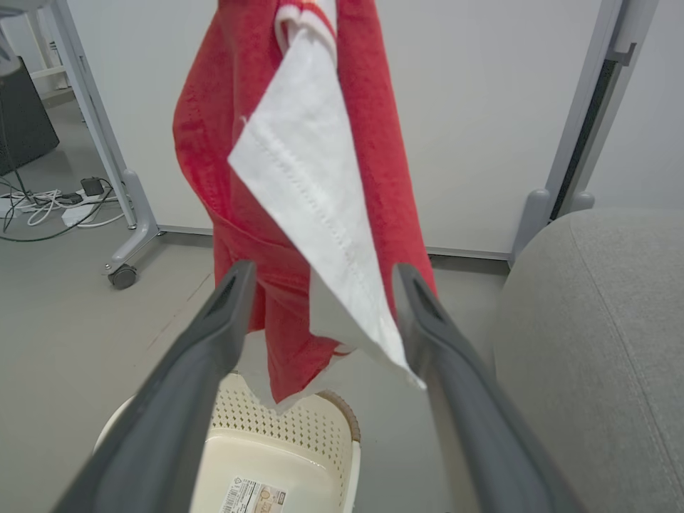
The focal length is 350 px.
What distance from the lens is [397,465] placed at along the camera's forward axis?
20.49 inches

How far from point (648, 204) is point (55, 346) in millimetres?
1240

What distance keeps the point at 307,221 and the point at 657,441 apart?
27.7 cm

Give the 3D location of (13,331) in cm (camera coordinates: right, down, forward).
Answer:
(-75.3, 17.3, 73.9)

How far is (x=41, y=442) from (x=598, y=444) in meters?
0.773

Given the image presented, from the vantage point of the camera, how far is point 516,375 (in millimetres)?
413

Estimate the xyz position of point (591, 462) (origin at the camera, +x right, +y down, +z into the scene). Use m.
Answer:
(0.180, 0.149, 0.251)

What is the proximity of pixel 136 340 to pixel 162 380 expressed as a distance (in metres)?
0.785

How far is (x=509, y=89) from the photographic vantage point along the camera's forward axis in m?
0.603

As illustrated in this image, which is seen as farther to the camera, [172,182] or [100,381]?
[172,182]

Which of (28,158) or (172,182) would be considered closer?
(172,182)

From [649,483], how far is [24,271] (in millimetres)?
1295

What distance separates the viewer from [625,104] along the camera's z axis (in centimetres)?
58.0

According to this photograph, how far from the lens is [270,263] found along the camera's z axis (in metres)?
0.146

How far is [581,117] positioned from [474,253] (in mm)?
332

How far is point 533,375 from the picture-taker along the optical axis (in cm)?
36.7

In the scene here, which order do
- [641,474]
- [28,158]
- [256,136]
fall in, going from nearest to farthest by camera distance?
1. [256,136]
2. [641,474]
3. [28,158]

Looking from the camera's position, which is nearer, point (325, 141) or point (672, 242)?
point (325, 141)

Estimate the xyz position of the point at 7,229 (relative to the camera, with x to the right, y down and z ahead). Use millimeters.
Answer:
(-1142, -94, 1099)

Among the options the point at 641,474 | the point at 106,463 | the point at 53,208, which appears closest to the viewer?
the point at 106,463

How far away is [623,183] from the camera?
65.9 centimetres

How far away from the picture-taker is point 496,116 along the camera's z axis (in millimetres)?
633

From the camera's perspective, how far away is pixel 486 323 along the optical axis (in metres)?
0.740
